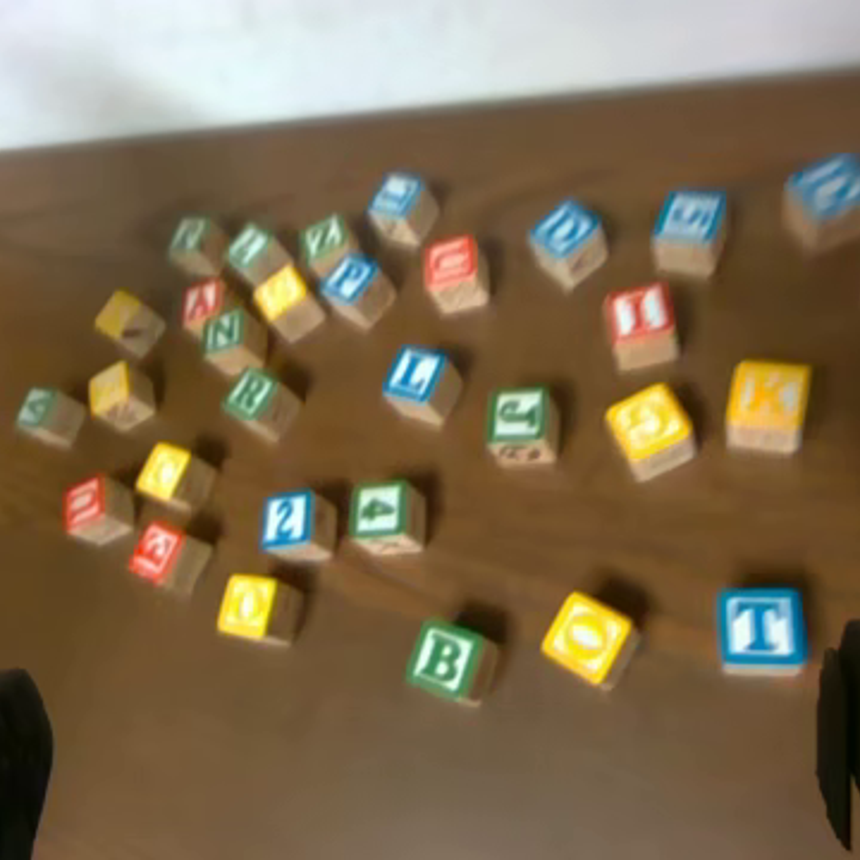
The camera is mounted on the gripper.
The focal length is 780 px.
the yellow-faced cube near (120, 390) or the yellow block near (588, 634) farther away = the yellow-faced cube
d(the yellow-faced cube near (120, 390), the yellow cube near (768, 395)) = 39 centimeters
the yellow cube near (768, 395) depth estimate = 35 centimeters
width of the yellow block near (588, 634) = 3 centimeters
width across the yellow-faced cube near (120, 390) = 4 centimeters
